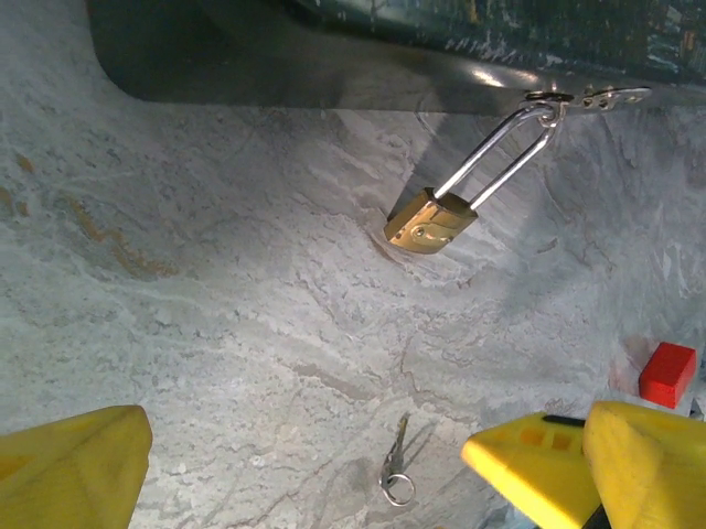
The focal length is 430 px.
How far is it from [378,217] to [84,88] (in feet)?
0.349

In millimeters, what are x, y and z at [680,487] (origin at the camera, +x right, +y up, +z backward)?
(50, -34, -66)

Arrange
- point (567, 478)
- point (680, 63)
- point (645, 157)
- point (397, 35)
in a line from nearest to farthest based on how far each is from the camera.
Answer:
point (397, 35)
point (680, 63)
point (567, 478)
point (645, 157)

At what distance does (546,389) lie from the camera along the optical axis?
0.297 metres

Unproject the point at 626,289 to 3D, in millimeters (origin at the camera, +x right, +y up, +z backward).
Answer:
(224, -20, -359)

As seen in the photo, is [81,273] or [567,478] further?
[567,478]

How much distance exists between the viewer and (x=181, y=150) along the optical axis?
0.125 metres

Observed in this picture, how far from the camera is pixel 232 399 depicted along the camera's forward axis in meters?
0.148

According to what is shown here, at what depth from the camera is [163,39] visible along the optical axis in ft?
0.266

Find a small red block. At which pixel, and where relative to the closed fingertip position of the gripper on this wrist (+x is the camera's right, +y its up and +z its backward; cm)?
(667, 373), offset (29.7, -6.9, -32.0)

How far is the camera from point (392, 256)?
0.184 m

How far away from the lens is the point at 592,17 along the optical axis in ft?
0.302

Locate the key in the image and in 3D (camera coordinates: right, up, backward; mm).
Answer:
(394, 467), at (17, -98, -207)

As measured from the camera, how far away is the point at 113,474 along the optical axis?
0.081 meters

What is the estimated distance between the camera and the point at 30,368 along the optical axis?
4.34 inches

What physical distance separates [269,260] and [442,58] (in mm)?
94

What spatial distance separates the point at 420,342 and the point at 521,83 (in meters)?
0.130

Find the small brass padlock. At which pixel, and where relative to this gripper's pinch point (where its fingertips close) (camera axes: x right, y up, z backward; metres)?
[432,219], offset (0.027, 0.052, -0.072)

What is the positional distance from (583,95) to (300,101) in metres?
0.083
